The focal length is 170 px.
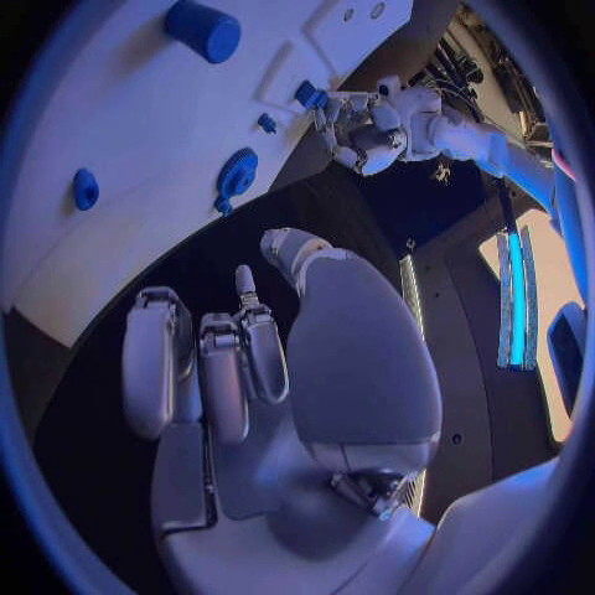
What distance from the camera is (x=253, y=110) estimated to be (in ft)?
0.42

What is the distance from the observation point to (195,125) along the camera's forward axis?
9.5 cm

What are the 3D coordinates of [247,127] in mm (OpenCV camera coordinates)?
(-49, -146, 143)

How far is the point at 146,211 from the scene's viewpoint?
0.368ft

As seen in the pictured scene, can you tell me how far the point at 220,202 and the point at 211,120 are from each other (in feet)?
0.34

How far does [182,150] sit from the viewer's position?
10.3cm

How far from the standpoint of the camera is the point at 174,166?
108mm

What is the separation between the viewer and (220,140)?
0.13 meters

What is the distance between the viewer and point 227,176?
0.17m

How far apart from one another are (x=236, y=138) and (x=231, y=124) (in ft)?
0.07

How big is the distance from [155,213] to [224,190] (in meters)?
0.09

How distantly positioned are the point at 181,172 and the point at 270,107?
0.11m

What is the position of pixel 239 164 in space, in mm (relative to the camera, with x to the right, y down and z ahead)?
(-61, -122, 167)

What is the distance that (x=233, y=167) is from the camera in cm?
16.4

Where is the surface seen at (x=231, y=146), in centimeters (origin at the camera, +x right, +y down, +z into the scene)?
(-6.7, -13.0, 14.9)

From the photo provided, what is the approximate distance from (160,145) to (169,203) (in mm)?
60

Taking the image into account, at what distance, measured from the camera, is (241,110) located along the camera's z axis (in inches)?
4.65
